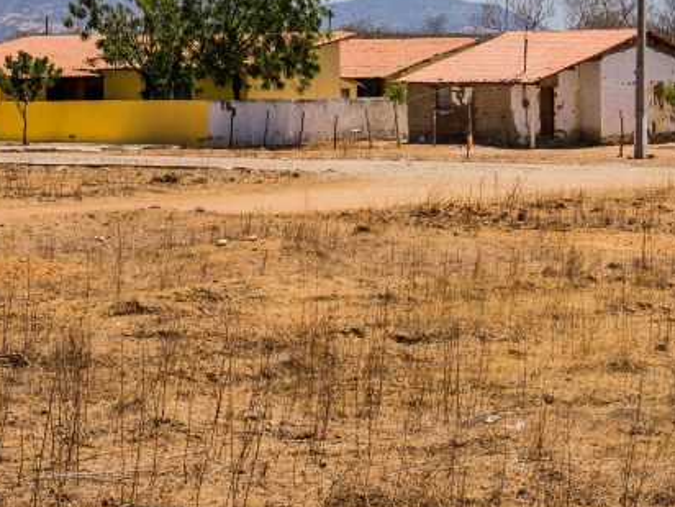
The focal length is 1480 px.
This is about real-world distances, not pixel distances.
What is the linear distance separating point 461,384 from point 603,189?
59.6 ft

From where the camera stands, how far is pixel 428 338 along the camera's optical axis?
41.9 ft

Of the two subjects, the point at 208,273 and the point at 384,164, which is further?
the point at 384,164

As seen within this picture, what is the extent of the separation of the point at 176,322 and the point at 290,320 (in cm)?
104

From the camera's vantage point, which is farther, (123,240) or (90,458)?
(123,240)

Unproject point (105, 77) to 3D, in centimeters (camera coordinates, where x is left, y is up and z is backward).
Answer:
(1033, 784, -6670)

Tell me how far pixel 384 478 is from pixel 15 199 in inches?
796

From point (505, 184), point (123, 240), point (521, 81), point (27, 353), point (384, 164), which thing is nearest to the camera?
point (27, 353)

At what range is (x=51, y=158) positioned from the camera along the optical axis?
151 ft

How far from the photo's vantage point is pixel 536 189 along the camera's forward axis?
2862cm

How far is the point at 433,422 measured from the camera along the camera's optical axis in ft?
32.6

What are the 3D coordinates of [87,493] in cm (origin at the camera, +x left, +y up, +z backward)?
(137, -132, -835)

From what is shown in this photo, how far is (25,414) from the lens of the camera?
1022 centimetres

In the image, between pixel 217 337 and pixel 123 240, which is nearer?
pixel 217 337

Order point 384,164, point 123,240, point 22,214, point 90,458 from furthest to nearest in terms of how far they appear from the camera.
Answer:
point 384,164 → point 22,214 → point 123,240 → point 90,458

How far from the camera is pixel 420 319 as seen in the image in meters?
13.7

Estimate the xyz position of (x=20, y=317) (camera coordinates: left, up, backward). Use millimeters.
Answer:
(2875, -576, -13722)

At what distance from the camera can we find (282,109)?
184 feet

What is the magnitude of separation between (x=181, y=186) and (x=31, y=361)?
19322 mm

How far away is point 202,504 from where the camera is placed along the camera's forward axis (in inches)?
320

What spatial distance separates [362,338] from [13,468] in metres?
4.44

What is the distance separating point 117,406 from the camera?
34.0ft

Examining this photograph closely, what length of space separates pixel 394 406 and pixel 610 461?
1.98m
